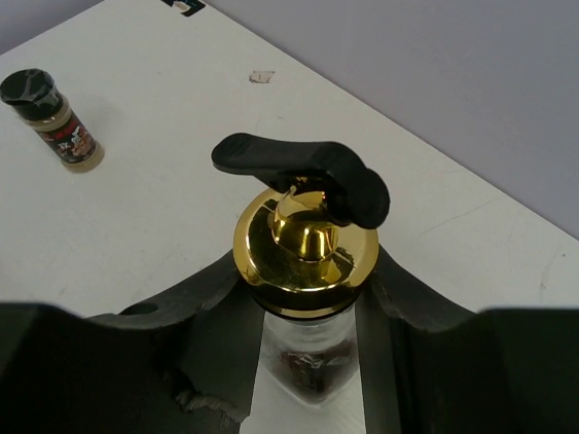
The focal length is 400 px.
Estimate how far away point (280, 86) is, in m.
0.49
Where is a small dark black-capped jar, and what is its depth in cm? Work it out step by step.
Position in the image: (28, 89)
Opposite edges: (38, 134), (68, 105)
Size in pixels = √((68 − 38)² + (134 − 105)²) = 42 px
Actual size ≈ 3.7 cm
Depth = focal length × actual size / size in pixels = 400 × 3.7 / 42 = 35.2 cm
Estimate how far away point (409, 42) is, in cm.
38.2
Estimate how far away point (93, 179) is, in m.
0.41
